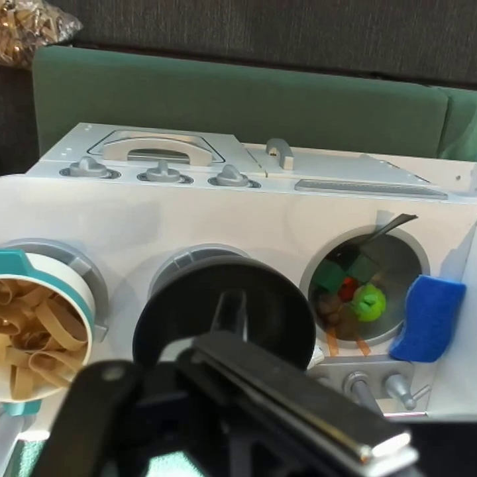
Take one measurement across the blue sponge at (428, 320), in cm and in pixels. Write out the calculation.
Actual size ≈ 6.4 cm
Edges: (405, 313), (453, 328)
Size in pixels = √((453 − 405)² + (328 − 313)²) = 50 px
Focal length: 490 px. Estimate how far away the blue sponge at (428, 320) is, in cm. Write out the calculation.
Distance from the camera = focal length × actual size / size in pixels = 490 × 6.4 / 50 = 62.7 cm
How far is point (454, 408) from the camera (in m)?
0.587
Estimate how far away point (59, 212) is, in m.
0.457
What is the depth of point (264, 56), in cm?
123.1
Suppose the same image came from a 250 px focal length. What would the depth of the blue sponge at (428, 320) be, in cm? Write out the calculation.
Distance from the camera = focal length × actual size / size in pixels = 250 × 6.4 / 50 = 32.0 cm
